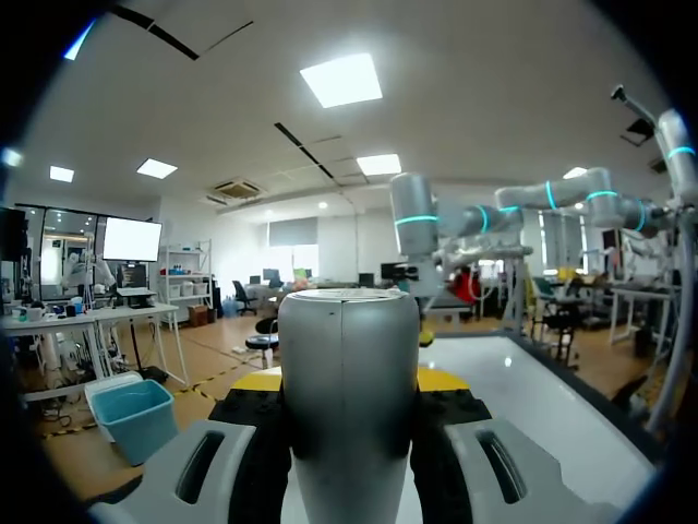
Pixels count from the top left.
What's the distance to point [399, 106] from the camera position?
187.8 cm

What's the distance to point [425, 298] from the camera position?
55.1 cm

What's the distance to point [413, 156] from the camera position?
294.9 cm

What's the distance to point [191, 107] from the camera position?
141.5 cm

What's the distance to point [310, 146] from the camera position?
265.4 cm

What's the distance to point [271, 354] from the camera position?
249.6 cm

